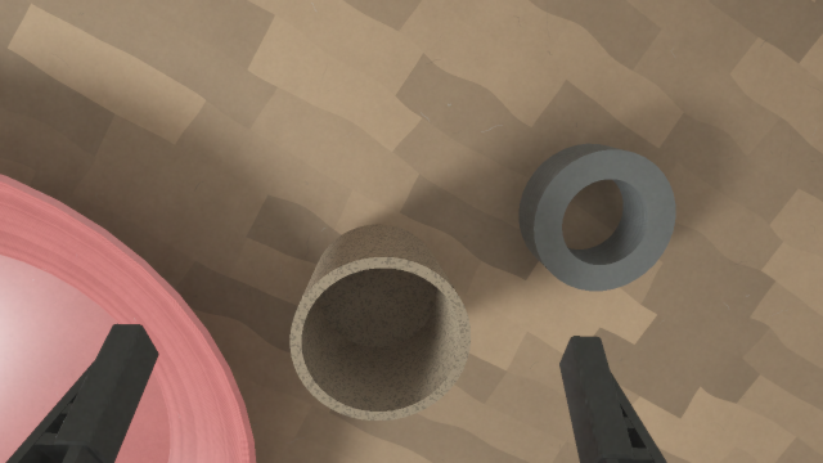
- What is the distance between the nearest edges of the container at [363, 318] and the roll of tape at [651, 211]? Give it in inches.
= 1.3
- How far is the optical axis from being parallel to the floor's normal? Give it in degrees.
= 17
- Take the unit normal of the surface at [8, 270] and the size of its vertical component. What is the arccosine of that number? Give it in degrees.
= 0
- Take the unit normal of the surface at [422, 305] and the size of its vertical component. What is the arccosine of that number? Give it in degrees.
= 0
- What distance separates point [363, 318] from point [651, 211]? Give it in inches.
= 4.4
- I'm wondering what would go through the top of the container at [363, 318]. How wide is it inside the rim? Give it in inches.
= 1.9
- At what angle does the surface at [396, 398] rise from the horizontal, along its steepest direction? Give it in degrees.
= 87
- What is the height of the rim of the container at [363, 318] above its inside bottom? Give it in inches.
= 1.5
